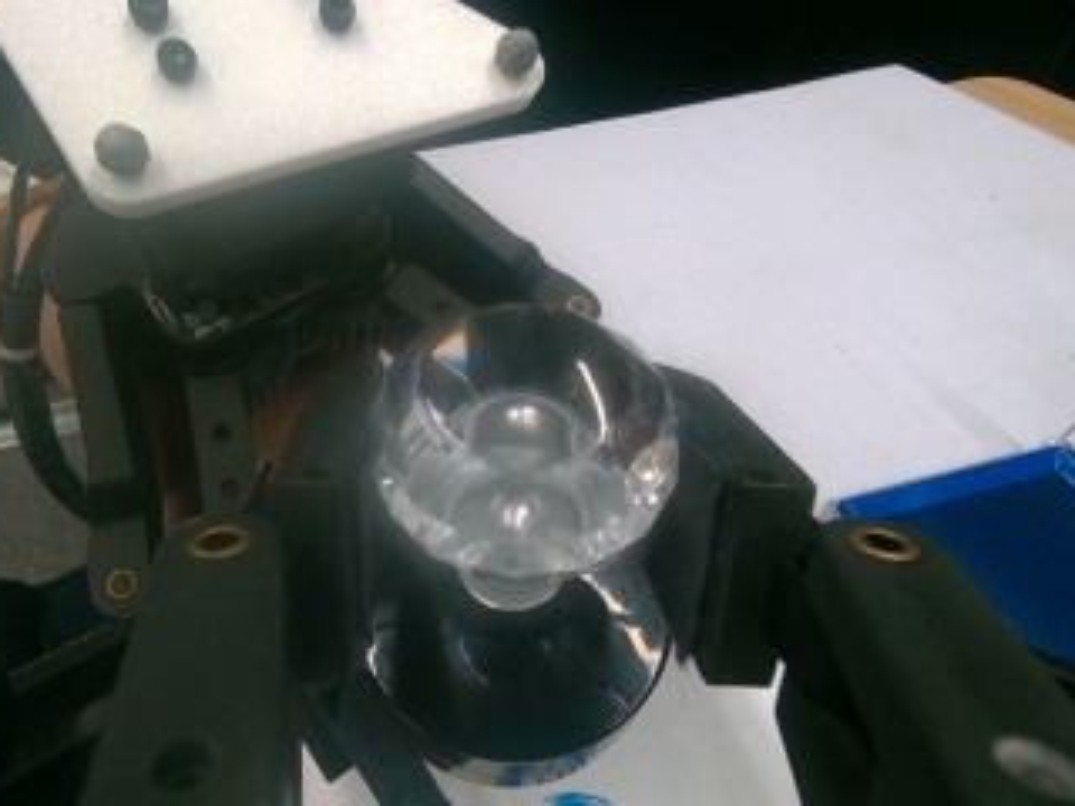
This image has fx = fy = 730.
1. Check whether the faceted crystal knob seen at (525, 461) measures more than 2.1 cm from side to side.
yes
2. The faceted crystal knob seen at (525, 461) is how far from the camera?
75 mm, roughly.
